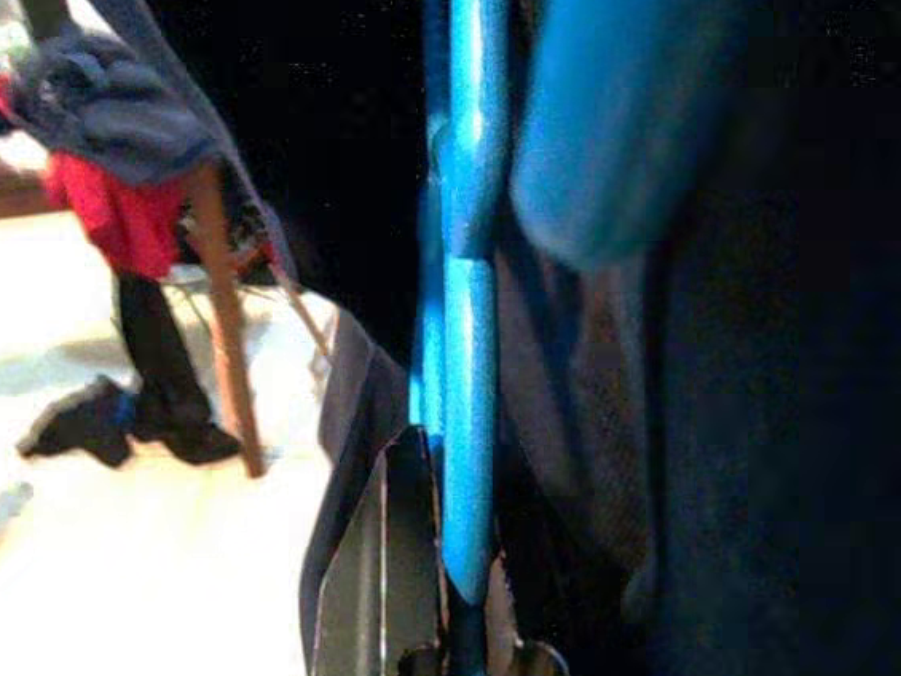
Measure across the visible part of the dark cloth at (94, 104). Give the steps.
True size ≈ 25.2 cm
Endpoints: (35, 55), (178, 174)
Size in pixels = sqrt((178 - 35)^2 + (174 - 55)^2) = 186 px
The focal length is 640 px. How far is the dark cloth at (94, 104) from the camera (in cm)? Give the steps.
Distance = focal length * true size / size in pixels = 640 * 25.2 / 186 = 86.7 cm
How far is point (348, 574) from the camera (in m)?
0.065
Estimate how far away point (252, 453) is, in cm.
117.3
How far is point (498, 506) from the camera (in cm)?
7.1
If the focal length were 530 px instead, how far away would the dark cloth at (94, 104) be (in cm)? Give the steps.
Distance = focal length * true size / size in pixels = 530 * 25.2 / 186 = 71.8 cm
